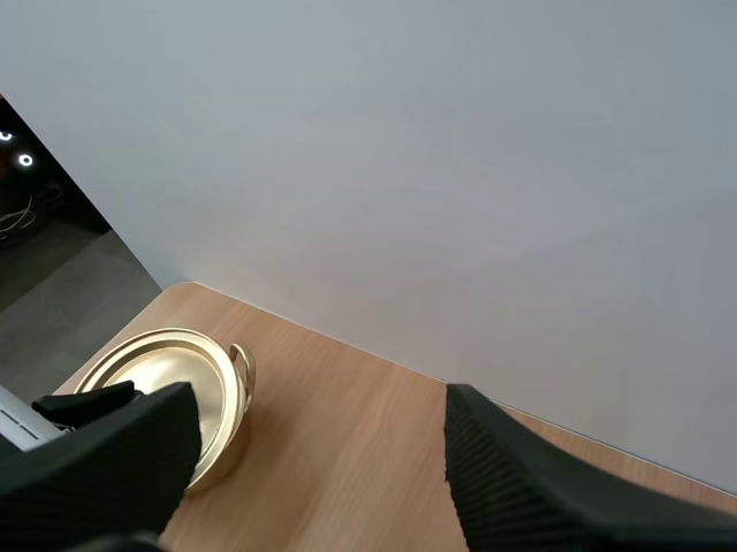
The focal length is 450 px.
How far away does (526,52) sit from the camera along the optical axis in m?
0.24

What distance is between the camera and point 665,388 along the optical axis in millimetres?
362

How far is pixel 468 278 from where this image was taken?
388 millimetres

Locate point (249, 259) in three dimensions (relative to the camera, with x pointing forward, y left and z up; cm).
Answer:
(57.8, 15.8, 2.8)

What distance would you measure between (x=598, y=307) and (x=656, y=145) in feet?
0.46

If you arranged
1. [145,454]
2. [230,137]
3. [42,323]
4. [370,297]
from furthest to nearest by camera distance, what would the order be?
[42,323]
[370,297]
[230,137]
[145,454]

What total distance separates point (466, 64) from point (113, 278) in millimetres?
2066

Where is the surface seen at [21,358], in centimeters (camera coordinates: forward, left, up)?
(169.7, 134.5, -29.9)

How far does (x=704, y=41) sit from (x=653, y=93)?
0.03 m

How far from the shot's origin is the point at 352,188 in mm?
379

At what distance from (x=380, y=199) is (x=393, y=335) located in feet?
0.67

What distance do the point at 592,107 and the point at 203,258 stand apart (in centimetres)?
55.3

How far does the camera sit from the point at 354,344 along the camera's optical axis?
1.963ft

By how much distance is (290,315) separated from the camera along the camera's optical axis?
641mm

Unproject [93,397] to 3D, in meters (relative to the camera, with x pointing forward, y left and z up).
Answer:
(0.369, 0.232, -0.098)

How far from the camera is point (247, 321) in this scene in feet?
2.18

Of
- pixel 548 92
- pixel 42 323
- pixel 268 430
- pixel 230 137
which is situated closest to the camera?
pixel 548 92

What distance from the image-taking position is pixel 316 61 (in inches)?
12.05

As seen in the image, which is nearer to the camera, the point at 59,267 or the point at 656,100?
the point at 656,100

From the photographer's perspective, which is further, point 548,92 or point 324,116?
point 324,116

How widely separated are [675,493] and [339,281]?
0.39m

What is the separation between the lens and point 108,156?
56.7 cm
